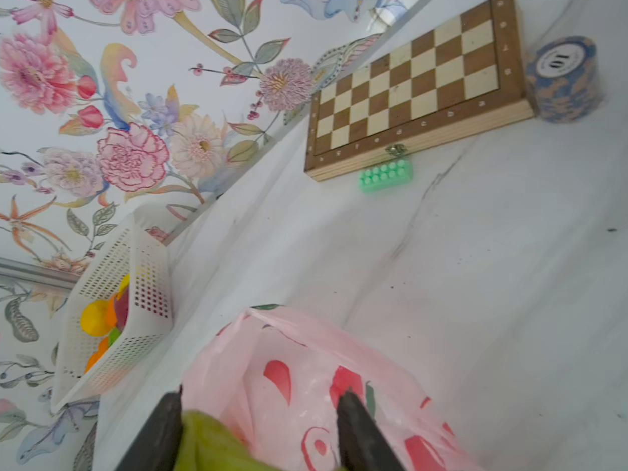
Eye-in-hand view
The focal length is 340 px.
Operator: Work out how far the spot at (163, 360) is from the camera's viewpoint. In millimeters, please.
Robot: Roughly 593 mm.
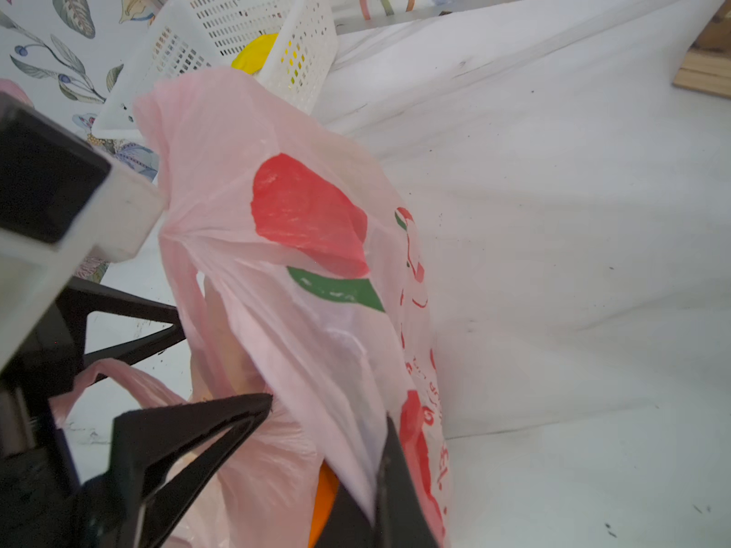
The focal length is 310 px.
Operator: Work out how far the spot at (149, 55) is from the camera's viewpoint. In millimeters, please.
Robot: Roughly 487 mm.
